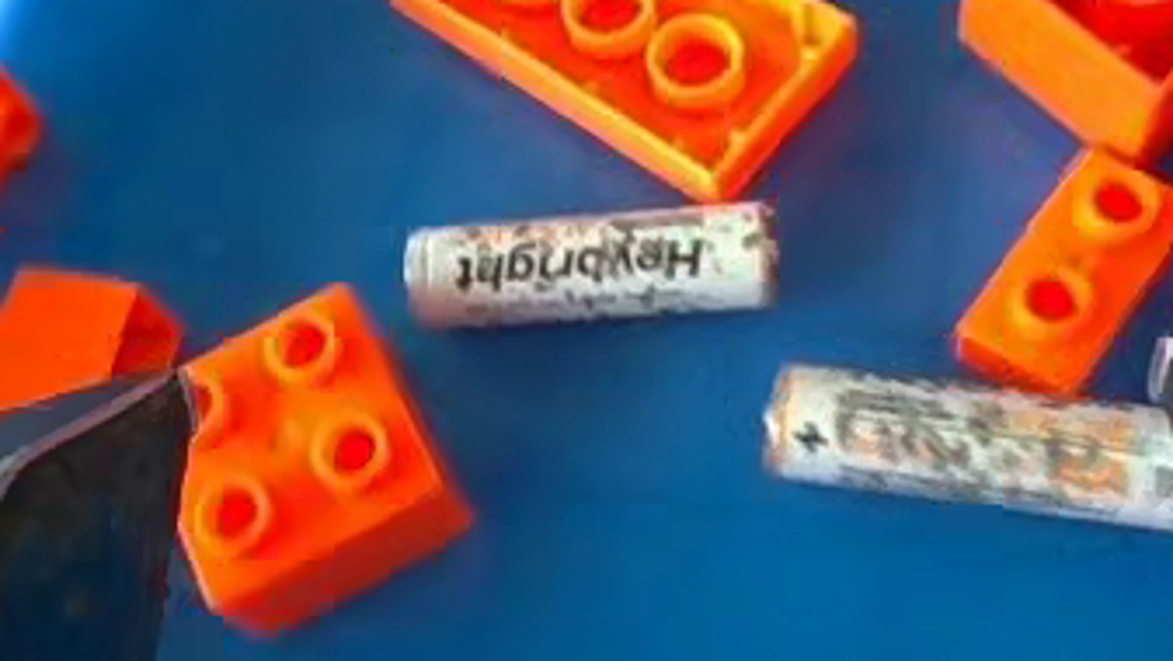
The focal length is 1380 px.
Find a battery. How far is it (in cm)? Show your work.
Location: (924, 440)
Endpoints: (971, 498), (986, 387)
Apparent span = √((986 - 971)² + (498 - 387)²) = 112 px
Real span ≈ 1.2 cm
Depth = focal length × real span / apparent span = 1380 × 1.2 / 112 = 14.8 cm
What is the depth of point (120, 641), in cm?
8.4
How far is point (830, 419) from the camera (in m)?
0.156
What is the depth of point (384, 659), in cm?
16.4
